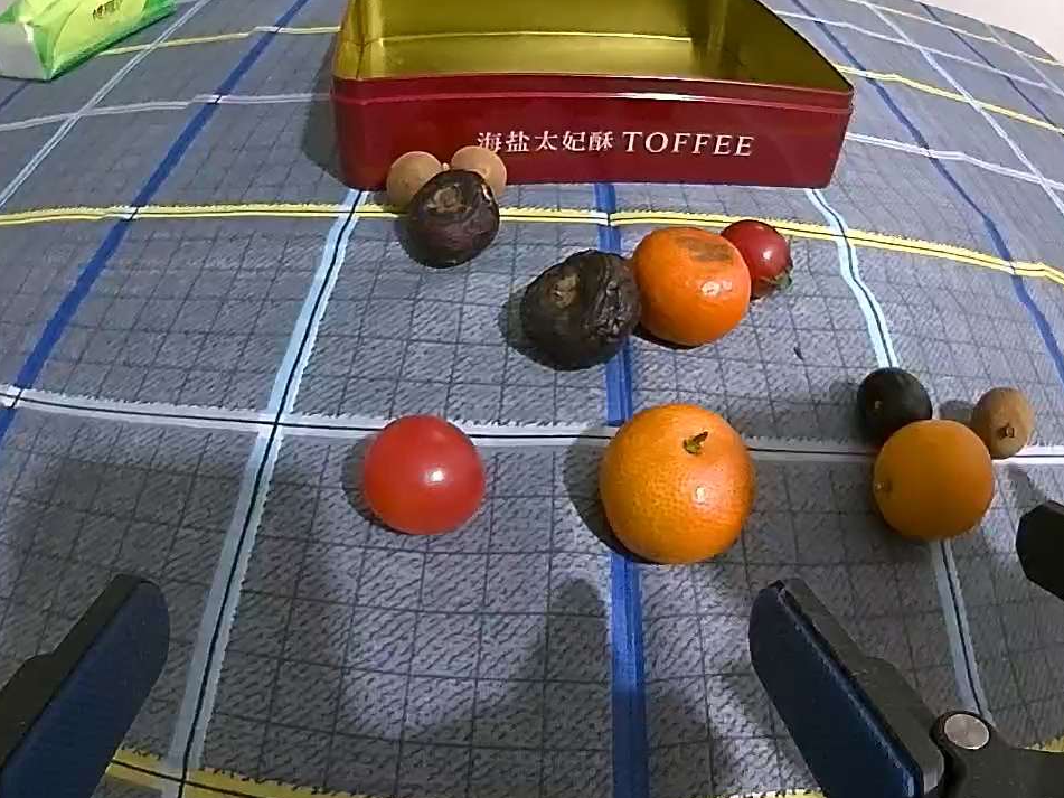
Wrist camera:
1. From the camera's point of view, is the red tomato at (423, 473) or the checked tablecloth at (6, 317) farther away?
the checked tablecloth
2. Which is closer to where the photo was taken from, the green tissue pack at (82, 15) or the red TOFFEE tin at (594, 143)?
the red TOFFEE tin
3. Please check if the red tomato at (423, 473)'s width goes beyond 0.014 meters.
yes
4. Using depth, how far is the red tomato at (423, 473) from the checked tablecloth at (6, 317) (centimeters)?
approx. 20.2 centimeters
